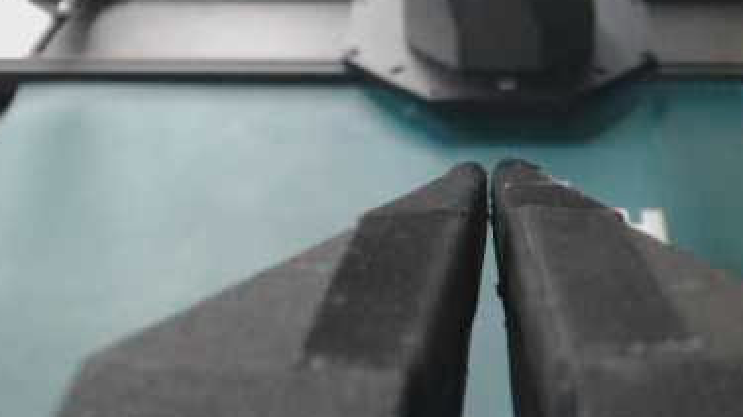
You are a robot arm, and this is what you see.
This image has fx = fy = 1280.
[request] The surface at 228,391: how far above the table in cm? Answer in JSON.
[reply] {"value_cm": 33.1}
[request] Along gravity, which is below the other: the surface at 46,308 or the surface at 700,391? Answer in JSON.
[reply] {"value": "surface at 46,308"}
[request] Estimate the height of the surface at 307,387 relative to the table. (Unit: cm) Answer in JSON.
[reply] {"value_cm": 33.1}
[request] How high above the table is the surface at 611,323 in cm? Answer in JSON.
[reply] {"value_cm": 32.8}
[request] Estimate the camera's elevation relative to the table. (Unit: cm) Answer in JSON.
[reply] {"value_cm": 37.7}
